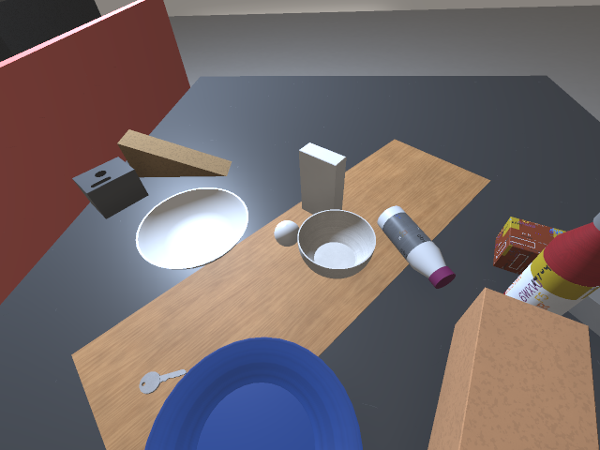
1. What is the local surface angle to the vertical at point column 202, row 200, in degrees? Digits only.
41
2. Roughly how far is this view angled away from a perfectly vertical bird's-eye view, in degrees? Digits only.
43
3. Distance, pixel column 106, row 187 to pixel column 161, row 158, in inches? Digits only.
4.4
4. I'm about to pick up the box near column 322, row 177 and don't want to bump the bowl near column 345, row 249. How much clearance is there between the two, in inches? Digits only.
0.7
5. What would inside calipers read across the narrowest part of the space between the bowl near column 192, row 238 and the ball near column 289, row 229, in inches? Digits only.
1.6
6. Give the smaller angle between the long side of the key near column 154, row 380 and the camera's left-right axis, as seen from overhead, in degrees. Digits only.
6
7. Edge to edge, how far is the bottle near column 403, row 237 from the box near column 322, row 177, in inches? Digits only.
2.4
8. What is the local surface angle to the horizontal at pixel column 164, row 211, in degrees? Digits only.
53
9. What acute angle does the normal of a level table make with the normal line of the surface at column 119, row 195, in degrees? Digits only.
90
